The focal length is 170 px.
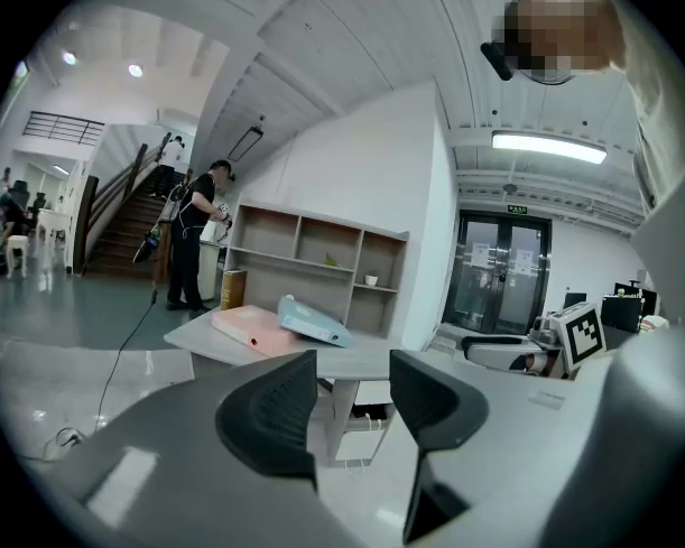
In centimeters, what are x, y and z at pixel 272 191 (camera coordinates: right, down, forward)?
(-99.6, -117.8, 218.0)

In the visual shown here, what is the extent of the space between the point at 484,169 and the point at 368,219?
222.5cm

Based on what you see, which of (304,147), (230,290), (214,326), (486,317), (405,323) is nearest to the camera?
(214,326)

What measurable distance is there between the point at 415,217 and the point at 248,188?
10.632 feet

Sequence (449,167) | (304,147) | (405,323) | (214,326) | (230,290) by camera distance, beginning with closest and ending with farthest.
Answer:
1. (214,326)
2. (230,290)
3. (405,323)
4. (449,167)
5. (304,147)

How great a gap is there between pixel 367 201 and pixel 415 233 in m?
0.45

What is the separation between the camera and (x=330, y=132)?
5.137 ft

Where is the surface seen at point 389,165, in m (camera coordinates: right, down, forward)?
(0.337, -0.794, 1.077)

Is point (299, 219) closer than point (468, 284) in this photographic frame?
Yes

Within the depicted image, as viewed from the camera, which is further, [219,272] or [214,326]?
[219,272]

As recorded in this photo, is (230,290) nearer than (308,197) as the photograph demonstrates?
Yes

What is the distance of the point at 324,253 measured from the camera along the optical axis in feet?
3.01

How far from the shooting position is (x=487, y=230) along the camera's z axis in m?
2.65

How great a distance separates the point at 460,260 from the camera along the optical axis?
295.3 centimetres

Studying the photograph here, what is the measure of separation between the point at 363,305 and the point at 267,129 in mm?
2856

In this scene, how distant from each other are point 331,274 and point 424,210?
0.67 metres

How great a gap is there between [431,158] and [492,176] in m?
1.92

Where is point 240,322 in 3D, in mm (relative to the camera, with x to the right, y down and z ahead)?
(-398, 187, 594)

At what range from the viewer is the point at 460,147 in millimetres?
1592

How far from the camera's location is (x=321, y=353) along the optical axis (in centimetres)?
62.1

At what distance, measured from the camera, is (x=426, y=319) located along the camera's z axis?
1530 mm

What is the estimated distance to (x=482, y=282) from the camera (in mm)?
2667

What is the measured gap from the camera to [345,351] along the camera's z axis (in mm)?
678
